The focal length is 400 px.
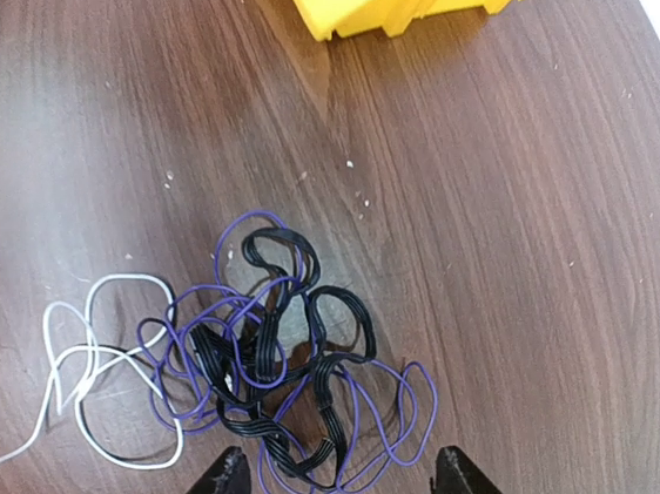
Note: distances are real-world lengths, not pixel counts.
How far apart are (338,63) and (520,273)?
0.162 meters

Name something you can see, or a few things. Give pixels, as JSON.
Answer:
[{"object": "white cable", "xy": [106, 365]}]

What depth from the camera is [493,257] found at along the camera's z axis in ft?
0.712

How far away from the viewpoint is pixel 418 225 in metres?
0.207

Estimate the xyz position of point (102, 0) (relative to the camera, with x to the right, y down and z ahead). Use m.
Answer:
(-0.134, -0.146, 0.177)

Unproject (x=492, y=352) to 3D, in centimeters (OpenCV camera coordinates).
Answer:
(9.4, 6.1, 21.2)

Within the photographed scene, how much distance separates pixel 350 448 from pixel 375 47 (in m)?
0.222

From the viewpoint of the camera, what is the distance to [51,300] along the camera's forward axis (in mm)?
161

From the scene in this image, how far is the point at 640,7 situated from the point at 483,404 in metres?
0.469

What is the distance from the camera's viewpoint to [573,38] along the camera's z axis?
25.9cm

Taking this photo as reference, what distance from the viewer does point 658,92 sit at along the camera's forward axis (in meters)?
0.287

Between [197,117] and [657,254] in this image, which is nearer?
[197,117]

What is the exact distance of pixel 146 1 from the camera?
183 mm

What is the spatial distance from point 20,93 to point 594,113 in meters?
0.390

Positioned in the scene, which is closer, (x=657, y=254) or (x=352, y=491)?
(x=352, y=491)

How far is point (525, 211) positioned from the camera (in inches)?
8.88

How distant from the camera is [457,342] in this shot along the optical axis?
0.207 meters
